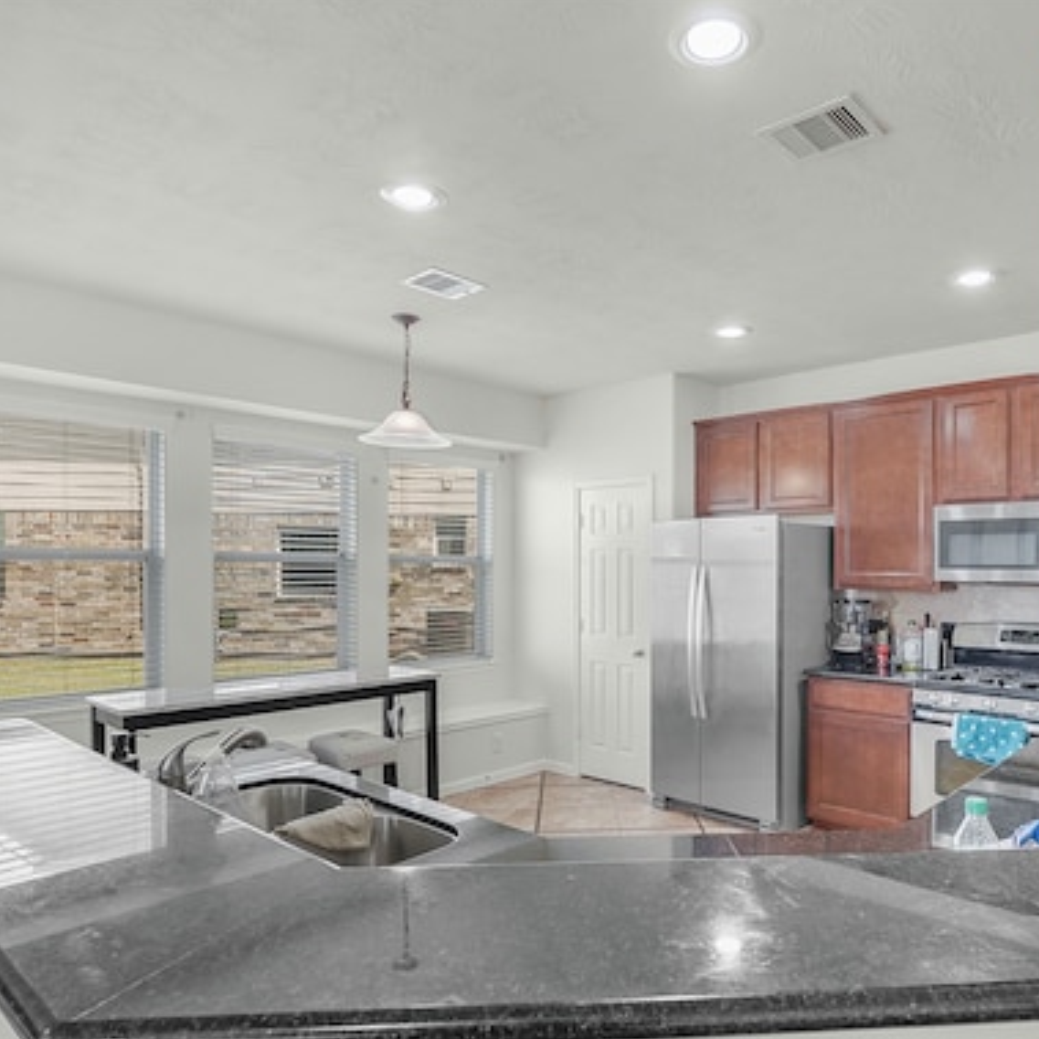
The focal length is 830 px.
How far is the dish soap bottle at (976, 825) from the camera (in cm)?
158.2
